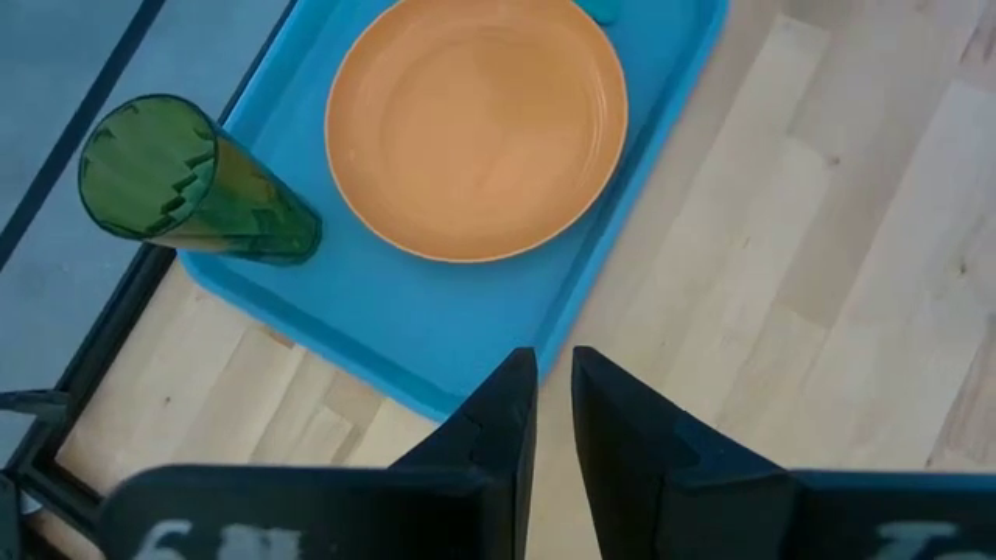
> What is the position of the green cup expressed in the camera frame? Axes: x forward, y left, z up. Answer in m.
(0.329, 0.235, 0.064)
